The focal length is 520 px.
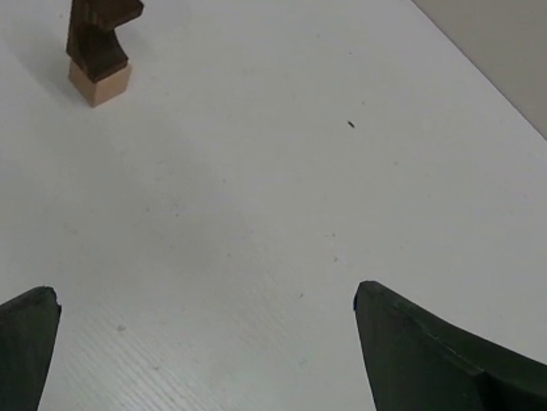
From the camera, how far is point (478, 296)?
442 mm

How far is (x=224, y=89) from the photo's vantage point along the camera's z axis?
1.362 feet

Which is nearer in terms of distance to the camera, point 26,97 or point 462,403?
point 462,403

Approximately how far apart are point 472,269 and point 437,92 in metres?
0.18

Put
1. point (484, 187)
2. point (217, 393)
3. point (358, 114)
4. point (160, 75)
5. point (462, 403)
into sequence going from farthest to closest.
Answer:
point (484, 187)
point (358, 114)
point (160, 75)
point (217, 393)
point (462, 403)

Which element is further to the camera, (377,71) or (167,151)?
(377,71)

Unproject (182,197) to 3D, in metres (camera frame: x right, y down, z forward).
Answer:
(-0.064, -0.005, 0.362)

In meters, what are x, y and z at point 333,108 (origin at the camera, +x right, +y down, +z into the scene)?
(0.051, -0.083, 0.457)

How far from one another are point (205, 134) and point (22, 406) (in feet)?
0.96

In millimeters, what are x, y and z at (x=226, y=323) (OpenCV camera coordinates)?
(-32, 78, 339)

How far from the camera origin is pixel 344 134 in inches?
17.72

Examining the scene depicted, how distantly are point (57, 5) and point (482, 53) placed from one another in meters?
0.41

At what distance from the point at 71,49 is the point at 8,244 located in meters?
0.13

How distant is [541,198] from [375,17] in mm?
239

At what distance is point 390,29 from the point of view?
1.744ft

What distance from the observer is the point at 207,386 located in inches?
12.51

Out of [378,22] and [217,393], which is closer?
[217,393]

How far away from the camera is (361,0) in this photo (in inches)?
20.88

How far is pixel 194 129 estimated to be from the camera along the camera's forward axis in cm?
38.8

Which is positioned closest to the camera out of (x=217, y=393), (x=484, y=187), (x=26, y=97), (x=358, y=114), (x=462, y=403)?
(x=462, y=403)

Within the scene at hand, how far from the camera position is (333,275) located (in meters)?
0.39

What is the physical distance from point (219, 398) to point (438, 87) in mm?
370

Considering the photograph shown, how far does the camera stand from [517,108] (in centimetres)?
56.7
